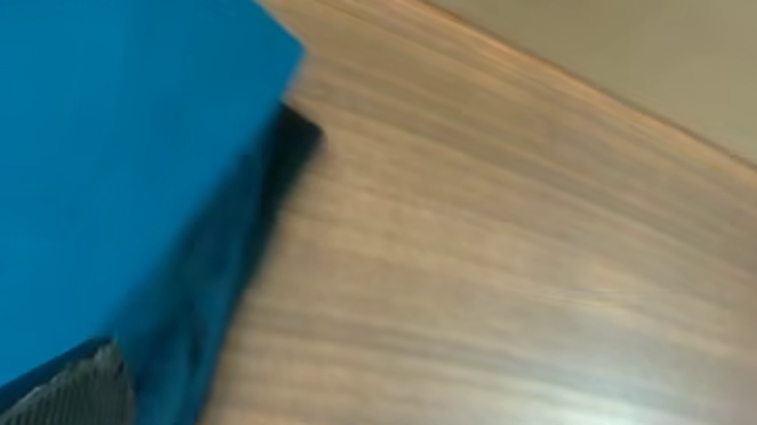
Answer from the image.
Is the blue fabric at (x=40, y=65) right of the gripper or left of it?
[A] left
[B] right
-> [A] left
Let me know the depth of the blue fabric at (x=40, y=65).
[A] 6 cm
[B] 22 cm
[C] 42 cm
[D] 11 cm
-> [B] 22 cm
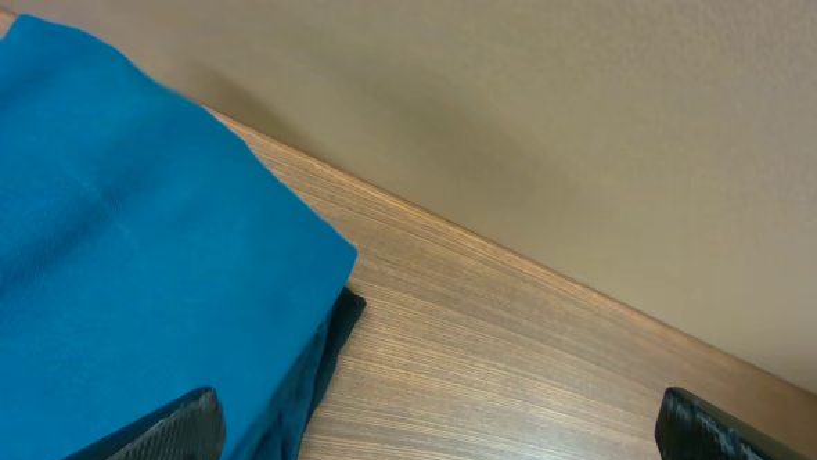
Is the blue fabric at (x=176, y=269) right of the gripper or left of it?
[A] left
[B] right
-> [A] left
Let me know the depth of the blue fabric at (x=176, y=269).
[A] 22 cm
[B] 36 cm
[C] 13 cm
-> [A] 22 cm
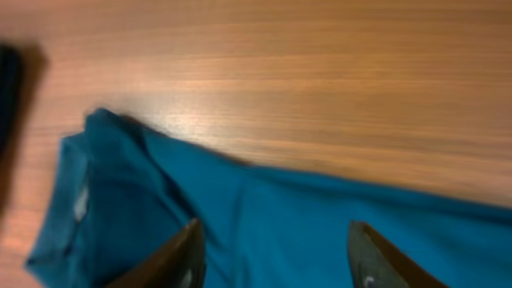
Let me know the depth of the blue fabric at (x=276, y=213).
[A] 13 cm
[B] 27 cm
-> [B] 27 cm
